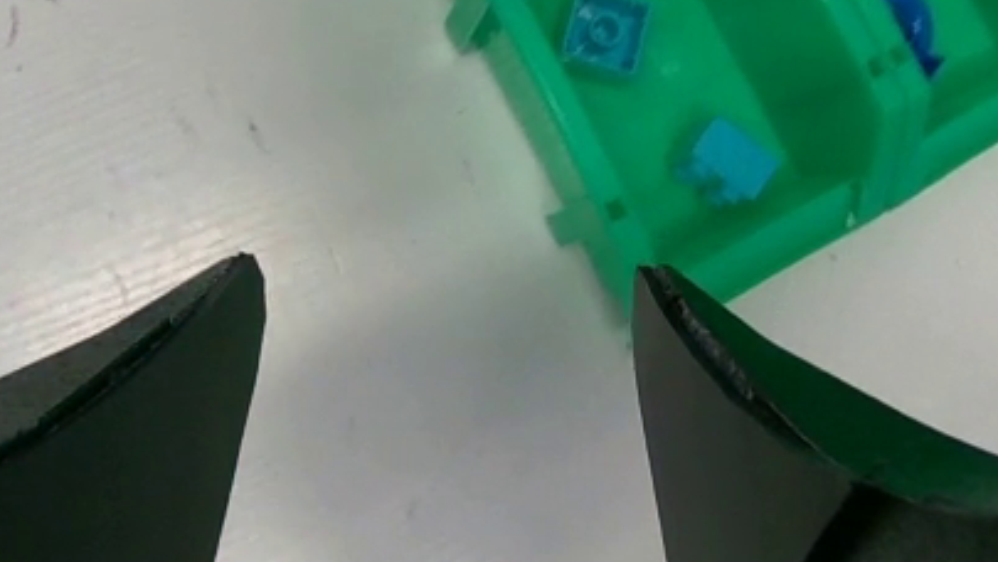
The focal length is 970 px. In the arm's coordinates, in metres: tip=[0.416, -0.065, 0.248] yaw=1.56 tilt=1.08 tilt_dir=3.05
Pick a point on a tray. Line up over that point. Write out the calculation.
Tray: pixel (819, 215)
Going straight down, the gripper lands at: (376, 323)
Gap right in the picture ≈ 0.168 m
Gap up in the picture ≈ 0.043 m
Picture right, in the arm's axes = (cos(yaw), sin(yaw)) = (cos(1.56), sin(1.56)) = (0.011, 1.000)
Picture up, in the arm's axes = (-sin(yaw), cos(yaw)) = (-1.000, 0.011)
Move = gap right × picture right + gap up × picture up = 0.168 × (0.011, 1.000) + 0.043 × (-1.000, 0.011) = (-0.041, 0.168) m
New position = tip + move = (0.416, -0.065) + (-0.041, 0.168) = (0.375, 0.103) m
Length of the move = √((-0.041)² + 0.168²) = 0.173 m
Lined up before the move (within 0.02 m)? 0.173 ≥ 0.02, so no
